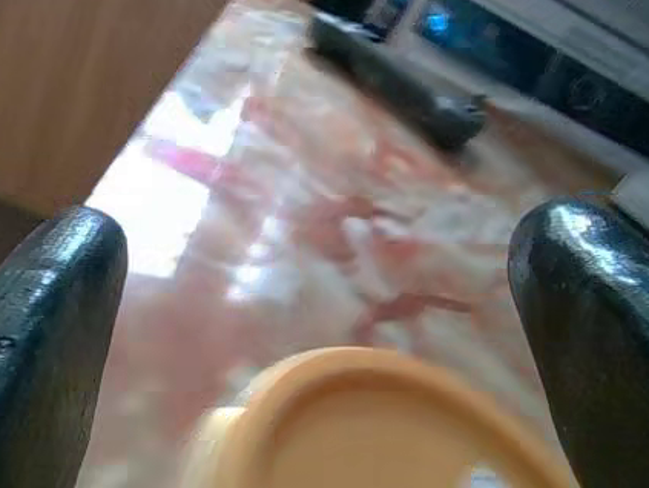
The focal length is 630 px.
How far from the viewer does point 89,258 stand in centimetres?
8.3

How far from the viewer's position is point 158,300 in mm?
247

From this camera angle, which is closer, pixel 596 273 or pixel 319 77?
pixel 596 273

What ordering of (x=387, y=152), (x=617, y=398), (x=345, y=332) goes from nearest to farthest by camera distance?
1. (x=617, y=398)
2. (x=345, y=332)
3. (x=387, y=152)

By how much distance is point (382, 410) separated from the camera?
187 millimetres

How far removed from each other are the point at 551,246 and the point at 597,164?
0.883 metres

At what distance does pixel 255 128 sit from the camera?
1.378 ft

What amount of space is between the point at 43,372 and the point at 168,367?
0.538ft

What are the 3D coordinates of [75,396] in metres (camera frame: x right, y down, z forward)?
(-0.032, 0.020, 0.077)

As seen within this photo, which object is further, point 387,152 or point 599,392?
point 387,152

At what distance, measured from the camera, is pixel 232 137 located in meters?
0.390

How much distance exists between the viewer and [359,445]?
6.84 inches

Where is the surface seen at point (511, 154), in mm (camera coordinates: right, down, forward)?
(211, -102, 712)

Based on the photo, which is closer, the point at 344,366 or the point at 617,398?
the point at 617,398

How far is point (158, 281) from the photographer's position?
0.836ft

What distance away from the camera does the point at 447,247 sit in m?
0.430

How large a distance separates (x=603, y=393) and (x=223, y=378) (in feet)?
0.572

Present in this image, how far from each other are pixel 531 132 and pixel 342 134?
437mm

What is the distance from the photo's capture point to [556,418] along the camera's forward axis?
0.305ft

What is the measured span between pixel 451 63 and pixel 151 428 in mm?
860

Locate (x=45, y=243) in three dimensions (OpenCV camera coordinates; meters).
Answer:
(-0.039, 0.000, 0.083)

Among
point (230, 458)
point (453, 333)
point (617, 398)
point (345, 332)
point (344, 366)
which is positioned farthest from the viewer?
point (453, 333)

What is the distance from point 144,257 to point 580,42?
0.866m
